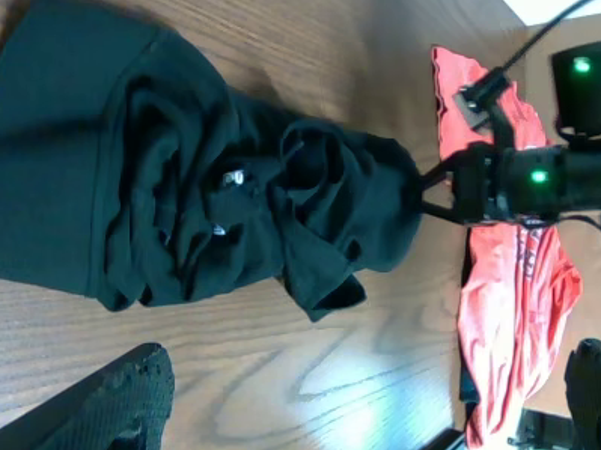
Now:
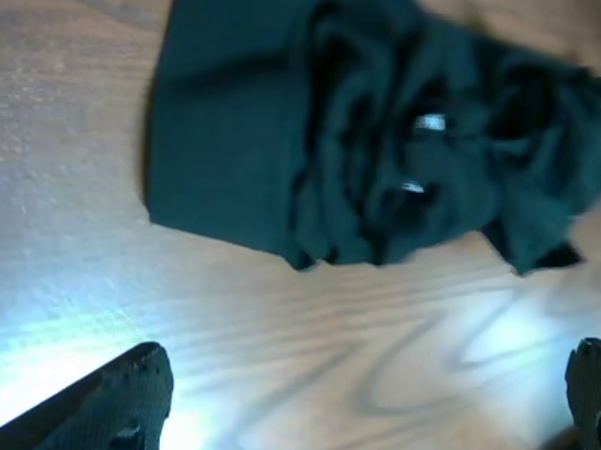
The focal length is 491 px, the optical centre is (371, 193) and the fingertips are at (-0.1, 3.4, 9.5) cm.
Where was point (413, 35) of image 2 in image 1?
[219, 106]
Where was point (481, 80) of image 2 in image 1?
[280, 145]
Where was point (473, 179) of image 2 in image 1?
[268, 224]
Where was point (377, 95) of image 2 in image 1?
[185, 154]
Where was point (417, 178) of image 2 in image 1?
[222, 223]
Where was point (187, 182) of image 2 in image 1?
out of view
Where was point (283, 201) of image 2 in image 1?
[98, 246]
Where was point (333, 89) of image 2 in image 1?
[146, 148]
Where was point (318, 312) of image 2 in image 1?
[168, 342]
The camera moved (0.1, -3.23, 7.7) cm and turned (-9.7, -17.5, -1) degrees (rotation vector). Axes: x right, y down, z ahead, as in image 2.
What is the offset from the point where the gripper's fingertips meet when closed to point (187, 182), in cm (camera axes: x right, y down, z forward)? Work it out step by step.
In image 1: out of view, so can't triangulate
Depth ≈ 22.5 cm
Right of the camera = (x - centre x) × depth / focal length = (187 - 371) × 22.5 / 491 = -8.4 cm
Down from the camera = (y - centre y) × depth / focal length = (182 - 193) × 22.5 / 491 = -0.5 cm
From the fingertips = (right, down, depth) - fingertips = (-8.4, -0.5, 22.5) - (-0.1, 3.4, 9.5) = (-8.3, -3.9, 13.0) cm
Between the fingers? no
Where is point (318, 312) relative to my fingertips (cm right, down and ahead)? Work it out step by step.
In image 1: (168, 342)
Lens distortion: small
Without the rotation = (168, 342) rotated by (9.7, 17.5, 1) degrees = (331, 245)
Disparity in y = 245 - 312 = -67 px
Pixels from centre = 245 - 193 = 52 px
Depth = (focal length × move down - pixels from centre × move ahead) / disparity = (491 × (-3.23) - 52 × 7.7) / (-67) = (-1585.93 - 400.4) / (-67) = -1986.33 / (-67) = 29.6 cm
Right of the camera = (x - centre x) × depth / focal length = (318 - 371) × 29.6 / 491 = -3.2 cm
Down from the camera = (y - centre y) × depth / focal length = (312 - 193) × 29.6 / 491 = 7.2 cm
From the fingertips = (right, down, depth) - fingertips = (-3.2, 7.2, 29.6) - (-0.1, 3.4, 9.5) = (-3.1, 3.8, 20.1) cm
Between the fingers? no
